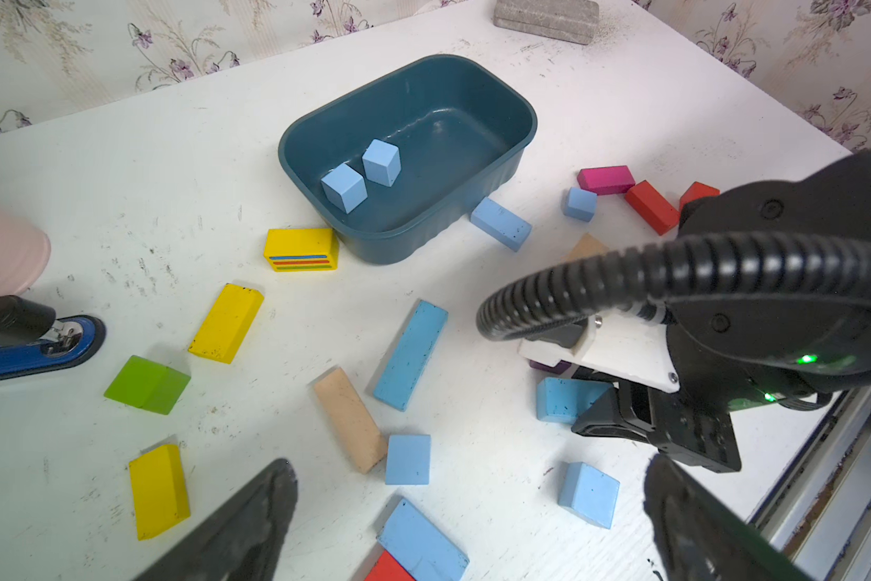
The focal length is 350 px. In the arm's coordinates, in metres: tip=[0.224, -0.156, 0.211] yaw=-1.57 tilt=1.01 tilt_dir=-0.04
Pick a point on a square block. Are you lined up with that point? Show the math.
Square block: at (407, 460)
Spot straight below the gripper: (454, 490)
Error right in the image ≈ -0.034 m
Error up in the image ≈ 0.017 m
Image right, in the arm's axes = (cos(yaw), sin(yaw)) = (cos(-1.57), sin(-1.57)) = (0.001, -1.000)
Image up, in the arm's axes = (-sin(yaw), cos(yaw)) = (1.000, 0.001)
Move = error right × image right + error up × image up = -0.034 × (0.001, -1.000) + 0.017 × (1.000, 0.001) = (0.017, 0.034) m
Target = tip + move = (0.224, -0.156) + (0.017, 0.034) = (0.241, -0.122) m
Length of the move = √(0.017² + 0.034²) = 0.038 m
Lined up (within 0.02 m)? 0.038 ≥ 0.02, so no
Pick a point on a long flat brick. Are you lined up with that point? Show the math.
Long flat brick: at (409, 353)
Spot straight below the gripper: (454, 490)
Error right in the image ≈ -0.040 m
Error up in the image ≈ 0.093 m
Image right, in the arm's axes = (cos(yaw), sin(yaw)) = (cos(-1.57), sin(-1.57)) = (0.001, -1.000)
Image up, in the arm's axes = (-sin(yaw), cos(yaw)) = (1.000, 0.001)
Move = error right × image right + error up × image up = -0.040 × (0.001, -1.000) + 0.093 × (1.000, 0.001) = (0.093, 0.040) m
Target = tip + move = (0.224, -0.156) + (0.093, 0.040) = (0.317, -0.116) m
Length of the move = √(0.093² + 0.040²) = 0.101 m
Lined up (within 0.02 m)? 0.101 ≥ 0.02, so no
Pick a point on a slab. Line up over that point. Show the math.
Slab: at (423, 544)
Spot straight below the gripper: (454, 490)
Error right in the image ≈ -0.020 m
Error up in the image ≈ -0.030 m
Image right, in the arm's axes = (cos(yaw), sin(yaw)) = (cos(-1.57), sin(-1.57)) = (0.001, -1.000)
Image up, in the arm's axes = (-sin(yaw), cos(yaw)) = (1.000, 0.001)
Move = error right × image right + error up × image up = -0.020 × (0.001, -1.000) + (-0.030) × (1.000, 0.001) = (-0.030, 0.020) m
Target = tip + move = (0.224, -0.156) + (-0.030, 0.020) = (0.194, -0.136) m
Length of the move = √((-0.030)² + 0.020²) = 0.036 m
Lined up before moving (within 0.02 m)? 0.036 ≥ 0.02, so no
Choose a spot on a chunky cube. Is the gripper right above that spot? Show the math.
Chunky cube: at (589, 494)
Spot straight below the gripper: (454, 490)
Error right in the image ≈ 0.095 m
Error up in the image ≈ -0.003 m
Image right, in the arm's axes = (cos(yaw), sin(yaw)) = (cos(-1.57), sin(-1.57)) = (0.001, -1.000)
Image up, in the arm's axes = (-sin(yaw), cos(yaw)) = (1.000, 0.001)
Move = error right × image right + error up × image up = 0.095 × (0.001, -1.000) + (-0.003) × (1.000, 0.001) = (-0.003, -0.095) m
Target = tip + move = (0.224, -0.156) + (-0.003, -0.095) = (0.221, -0.251) m
Length of the move = √((-0.003)² + (-0.095)²) = 0.095 m
Lined up (within 0.02 m)? 0.095 ≥ 0.02, so no
